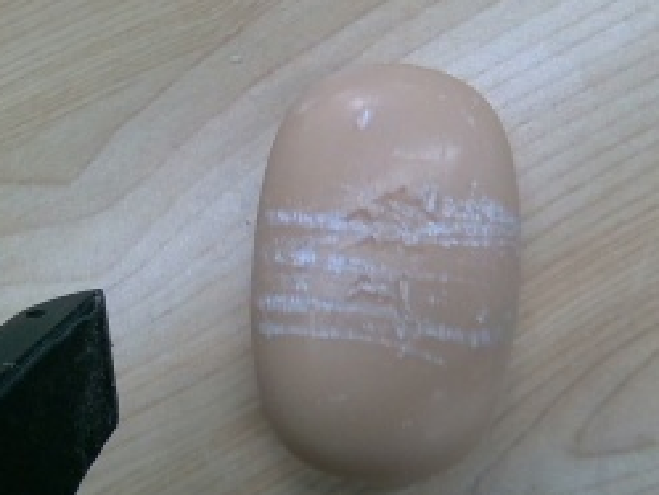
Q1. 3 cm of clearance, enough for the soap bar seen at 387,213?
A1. no

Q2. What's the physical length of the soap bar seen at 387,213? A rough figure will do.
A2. 9 cm

